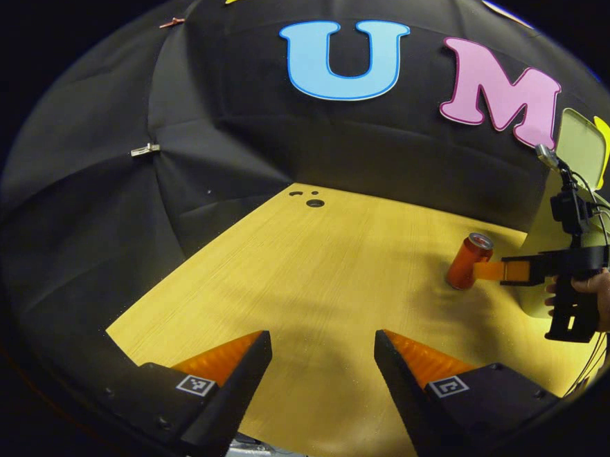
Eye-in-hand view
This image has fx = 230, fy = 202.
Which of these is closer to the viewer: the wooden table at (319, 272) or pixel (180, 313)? pixel (180, 313)
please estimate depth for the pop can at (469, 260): roughly 304mm
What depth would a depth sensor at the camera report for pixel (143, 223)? roughly 587mm
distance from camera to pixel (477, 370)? roughly 57mm
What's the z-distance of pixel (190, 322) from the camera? roughly 283mm
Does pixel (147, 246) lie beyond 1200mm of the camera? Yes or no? no
